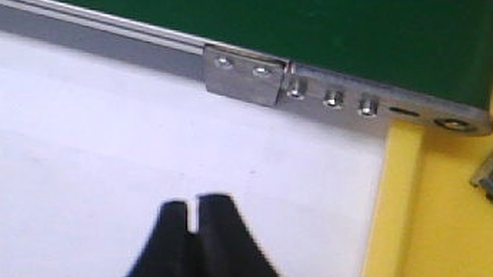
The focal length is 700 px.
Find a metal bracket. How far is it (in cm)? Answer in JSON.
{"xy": [242, 74], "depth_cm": 29.3}
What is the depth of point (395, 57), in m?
0.272
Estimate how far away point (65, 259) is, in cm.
31.9
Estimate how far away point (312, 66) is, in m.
0.273
